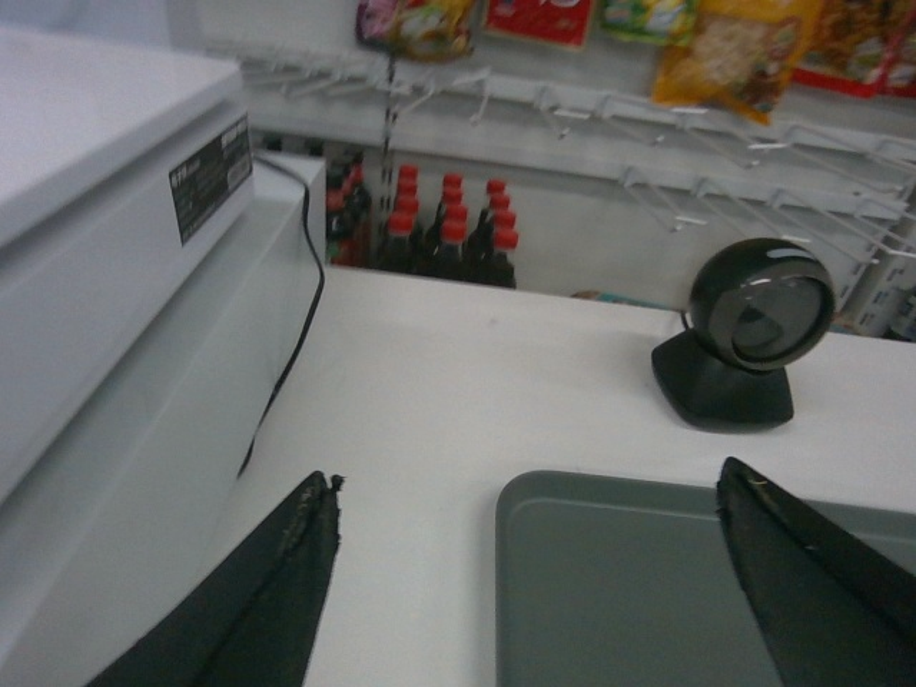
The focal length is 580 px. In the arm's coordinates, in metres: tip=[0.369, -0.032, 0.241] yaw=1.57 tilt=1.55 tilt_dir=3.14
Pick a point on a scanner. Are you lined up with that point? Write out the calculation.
Scanner: pixel (742, 332)
Going straight down, the gripper lands: below the picture
Gap right in the picture ≈ 0.206 m
Gap up in the picture ≈ 0.280 m
Picture right, in the arm's axes = (cos(yaw), sin(yaw)) = (cos(1.57), sin(1.57)) = (0.001, 1.000)
Picture up, in the arm's axes = (-sin(yaw), cos(yaw)) = (-1.000, 0.001)
Move = gap right × picture right + gap up × picture up = 0.206 × (0.001, 1.000) + 0.280 × (-1.000, 0.001) = (-0.280, 0.206) m
Goal = tip + move = (0.369, -0.032) + (-0.280, 0.206) = (0.089, 0.174) m
Length of the move = √((-0.280)² + 0.206²) = 0.348 m
Lined up (within 0.02 m)? 0.348 ≥ 0.02, so no
